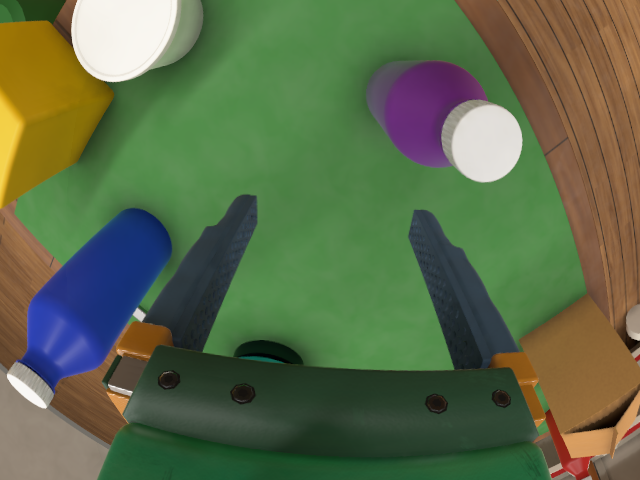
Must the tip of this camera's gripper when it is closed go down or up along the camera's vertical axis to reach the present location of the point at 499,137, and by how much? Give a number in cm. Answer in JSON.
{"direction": "up", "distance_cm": 3.4}

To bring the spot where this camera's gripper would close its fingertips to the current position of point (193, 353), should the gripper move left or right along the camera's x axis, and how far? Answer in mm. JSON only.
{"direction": "left", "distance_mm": 34}

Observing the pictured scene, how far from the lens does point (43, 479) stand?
222.2cm

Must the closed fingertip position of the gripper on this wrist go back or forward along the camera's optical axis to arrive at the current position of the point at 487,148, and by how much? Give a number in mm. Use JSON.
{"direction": "back", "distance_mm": 37}

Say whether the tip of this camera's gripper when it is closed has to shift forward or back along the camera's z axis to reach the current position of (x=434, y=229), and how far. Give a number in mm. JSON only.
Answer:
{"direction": "back", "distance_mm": 24}

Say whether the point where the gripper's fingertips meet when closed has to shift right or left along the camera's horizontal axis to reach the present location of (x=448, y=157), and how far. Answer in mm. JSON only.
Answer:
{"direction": "right", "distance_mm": 55}

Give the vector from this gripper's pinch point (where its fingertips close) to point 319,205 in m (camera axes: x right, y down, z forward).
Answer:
(-0.008, -0.029, 0.217)

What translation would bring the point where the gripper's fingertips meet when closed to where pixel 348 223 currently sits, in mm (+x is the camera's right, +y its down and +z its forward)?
(27, -8, 227)

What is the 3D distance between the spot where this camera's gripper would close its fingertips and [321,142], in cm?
20.1

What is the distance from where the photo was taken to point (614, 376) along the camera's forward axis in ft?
1.029

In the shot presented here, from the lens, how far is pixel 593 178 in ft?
3.588

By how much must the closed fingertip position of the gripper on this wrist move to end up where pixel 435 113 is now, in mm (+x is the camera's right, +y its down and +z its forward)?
(55, -56, -8)

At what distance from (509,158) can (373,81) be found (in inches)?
7.25

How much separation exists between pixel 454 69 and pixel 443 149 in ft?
0.229

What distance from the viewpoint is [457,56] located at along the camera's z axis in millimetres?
285

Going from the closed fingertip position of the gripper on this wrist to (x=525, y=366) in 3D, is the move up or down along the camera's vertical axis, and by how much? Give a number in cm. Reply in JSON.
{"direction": "down", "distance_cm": 4.7}

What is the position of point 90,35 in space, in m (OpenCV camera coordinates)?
(-0.217, -0.193, 0.208)

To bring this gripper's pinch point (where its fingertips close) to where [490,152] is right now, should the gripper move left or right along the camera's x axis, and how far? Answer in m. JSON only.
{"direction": "right", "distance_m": 0.071}

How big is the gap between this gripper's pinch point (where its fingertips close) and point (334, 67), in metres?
0.213

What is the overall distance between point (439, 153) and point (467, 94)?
0.129ft
